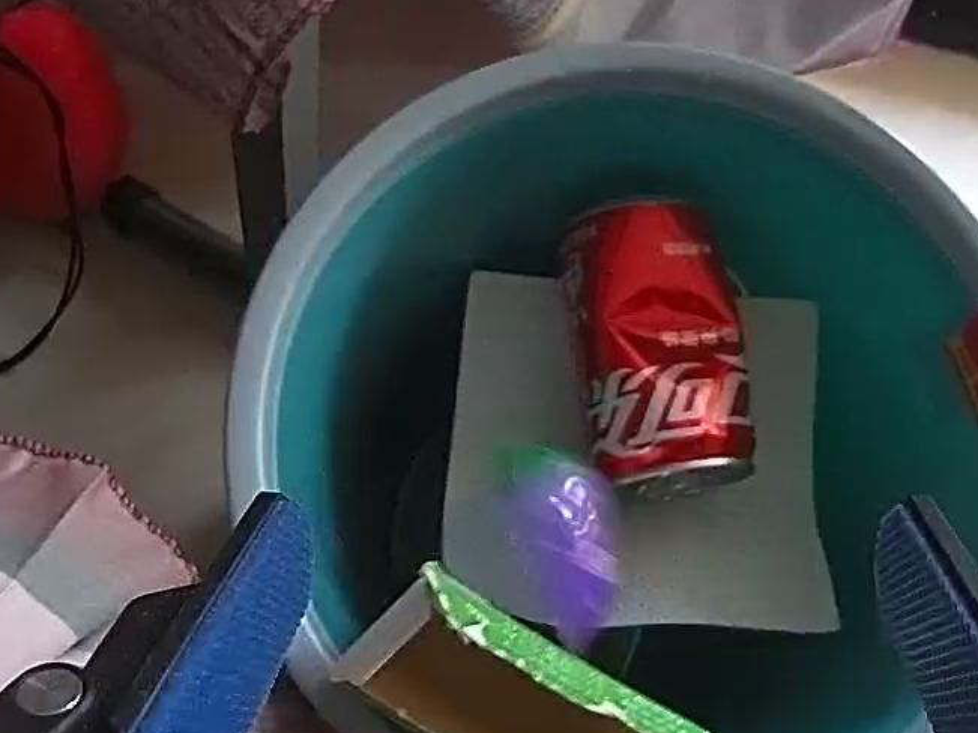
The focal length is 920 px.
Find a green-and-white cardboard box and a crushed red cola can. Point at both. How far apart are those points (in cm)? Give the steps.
Green-and-white cardboard box: at (449, 666), depth ≈ 16.5 cm
Crushed red cola can: at (651, 293), depth ≈ 30.0 cm
Gap across the image ≈ 8.4 cm
Depth gap = 30.0 - 16.5 = 13.5 cm
Distance = √(gap across the image² + depth gap²) = √(8.4² + 13.5²) = 15.9 cm
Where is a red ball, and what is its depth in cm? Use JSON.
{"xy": [8, 129], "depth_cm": 55.7}
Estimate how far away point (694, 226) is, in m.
0.316
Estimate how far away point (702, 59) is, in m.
0.278
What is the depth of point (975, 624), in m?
0.080
